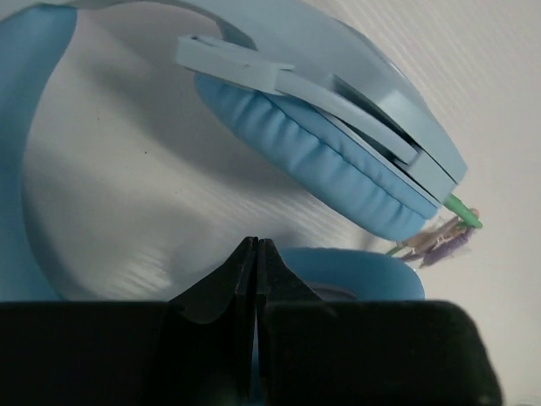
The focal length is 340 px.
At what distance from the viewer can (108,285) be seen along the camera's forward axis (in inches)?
7.08

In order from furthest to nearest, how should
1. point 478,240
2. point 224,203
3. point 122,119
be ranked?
point 478,240 > point 224,203 > point 122,119

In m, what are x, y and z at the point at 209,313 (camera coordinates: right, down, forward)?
(-0.013, 0.023, 0.070)

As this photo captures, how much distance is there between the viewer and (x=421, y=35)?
198 millimetres

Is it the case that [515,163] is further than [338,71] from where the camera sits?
Yes

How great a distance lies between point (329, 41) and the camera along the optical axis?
0.330ft

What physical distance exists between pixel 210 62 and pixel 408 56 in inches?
5.89

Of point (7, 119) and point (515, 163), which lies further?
point (515, 163)

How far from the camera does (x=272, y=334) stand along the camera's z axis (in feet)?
0.106

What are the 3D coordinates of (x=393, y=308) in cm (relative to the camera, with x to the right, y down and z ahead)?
(1.2, 1.0, 3.4)

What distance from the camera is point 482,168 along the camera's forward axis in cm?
23.9

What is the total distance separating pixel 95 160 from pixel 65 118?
0.87 inches

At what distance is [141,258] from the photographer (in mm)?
181

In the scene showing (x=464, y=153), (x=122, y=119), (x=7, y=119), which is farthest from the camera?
(x=464, y=153)

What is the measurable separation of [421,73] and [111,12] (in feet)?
0.557

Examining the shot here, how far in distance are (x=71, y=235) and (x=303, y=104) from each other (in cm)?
13.7

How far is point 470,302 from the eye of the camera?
10.74 inches

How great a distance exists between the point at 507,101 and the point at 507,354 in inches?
8.92

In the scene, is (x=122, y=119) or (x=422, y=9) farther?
(x=422, y=9)

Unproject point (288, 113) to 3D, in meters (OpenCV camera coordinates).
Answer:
(0.005, -0.025, 0.096)

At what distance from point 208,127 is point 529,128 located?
0.228 meters

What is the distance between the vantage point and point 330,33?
0.102 meters

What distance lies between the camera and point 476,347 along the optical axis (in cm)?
3.1
